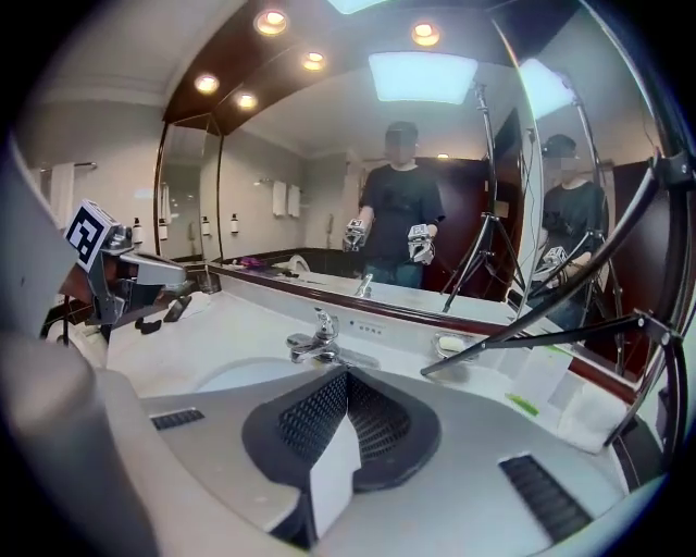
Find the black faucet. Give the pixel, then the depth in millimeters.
I can't spot any black faucet.
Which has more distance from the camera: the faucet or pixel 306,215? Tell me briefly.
Pixel 306,215 is further away.
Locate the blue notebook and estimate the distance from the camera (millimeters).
I can't see the blue notebook here.
